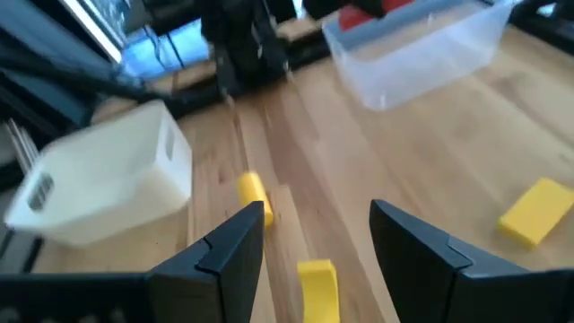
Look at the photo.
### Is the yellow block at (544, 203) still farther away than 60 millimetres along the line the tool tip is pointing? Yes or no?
Yes.

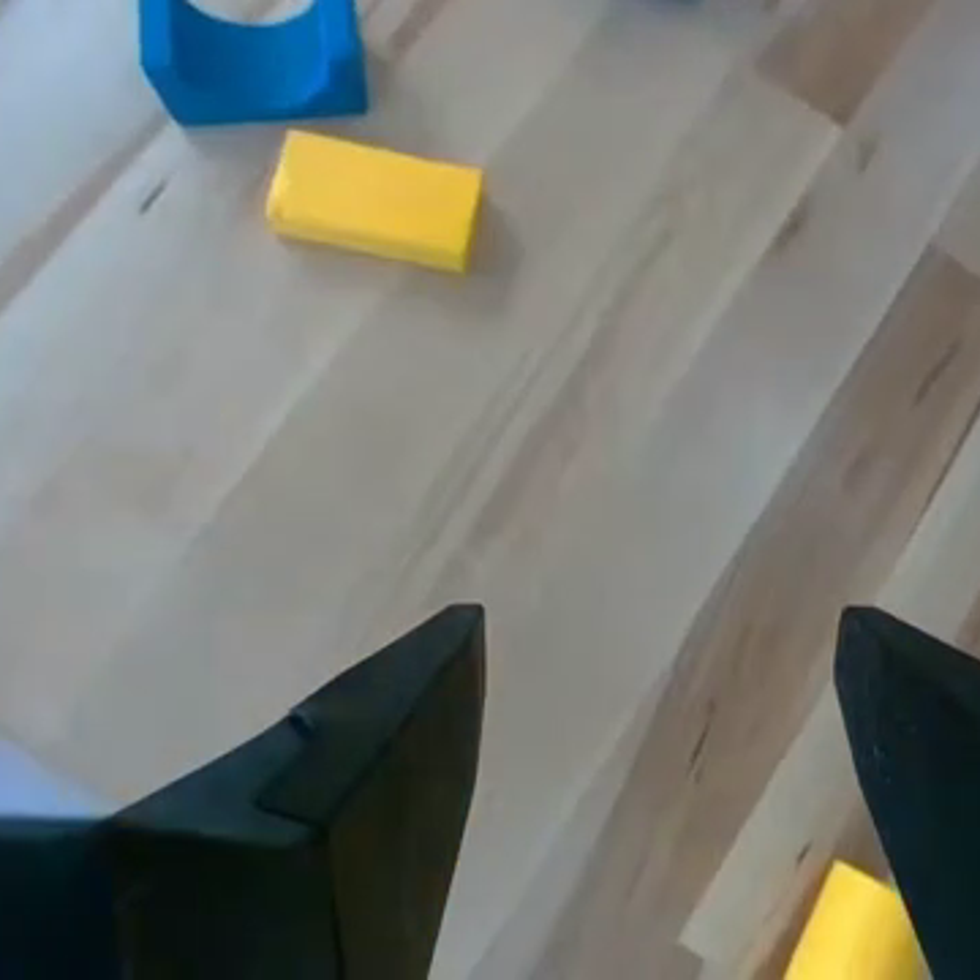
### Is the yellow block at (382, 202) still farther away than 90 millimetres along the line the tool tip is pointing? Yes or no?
Yes.

